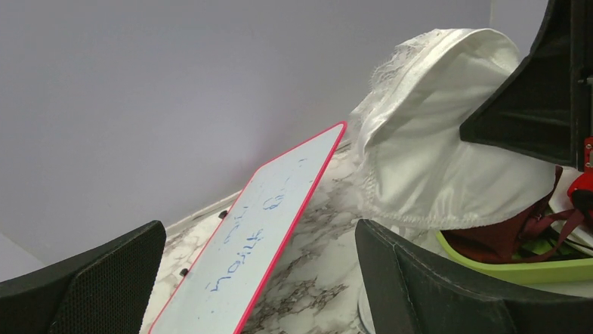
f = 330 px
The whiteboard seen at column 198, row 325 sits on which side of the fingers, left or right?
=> left
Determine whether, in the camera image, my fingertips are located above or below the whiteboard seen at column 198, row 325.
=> above
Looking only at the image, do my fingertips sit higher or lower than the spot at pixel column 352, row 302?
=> higher
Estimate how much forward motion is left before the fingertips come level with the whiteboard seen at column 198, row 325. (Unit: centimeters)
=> 5.5 centimetres
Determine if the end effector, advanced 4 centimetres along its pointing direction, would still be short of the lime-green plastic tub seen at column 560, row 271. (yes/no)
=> yes
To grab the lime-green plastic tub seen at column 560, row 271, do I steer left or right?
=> right
